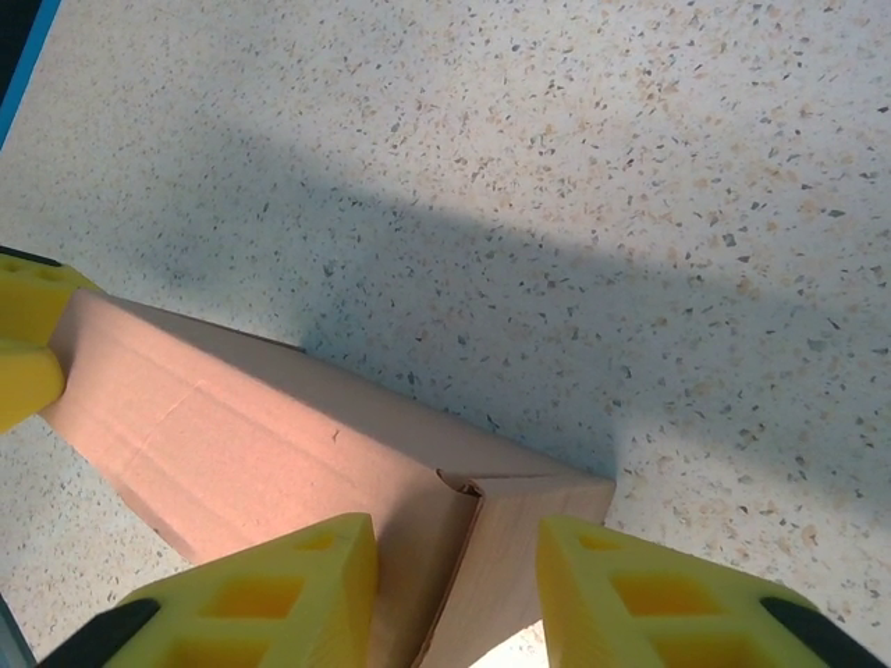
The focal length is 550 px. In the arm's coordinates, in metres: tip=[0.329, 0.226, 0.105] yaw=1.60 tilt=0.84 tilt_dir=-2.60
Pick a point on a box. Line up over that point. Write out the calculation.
Box: pixel (230, 437)
Spot straight below the gripper: (455, 541)
Gap right in the picture ≈ -0.053 m
Gap up in the picture ≈ 0.020 m
Picture right, in the arm's axes = (cos(yaw), sin(yaw)) = (cos(1.60), sin(1.60)) = (-0.029, 1.000)
Picture up, in the arm's axes = (-sin(yaw), cos(yaw)) = (-1.000, -0.029)
Move = gap right · picture right + gap up · picture up = -0.053 · (-0.029, 1.000) + 0.020 · (-1.000, -0.029) = (-0.018, -0.054) m
Goal = tip + move = (0.329, 0.226) + (-0.018, -0.054) = (0.311, 0.172) m
Distance to move = √((-0.018)² + (-0.054)²) = 0.057 m
Lined up already (within 0.02 m)? 0.057 ≥ 0.02, so no
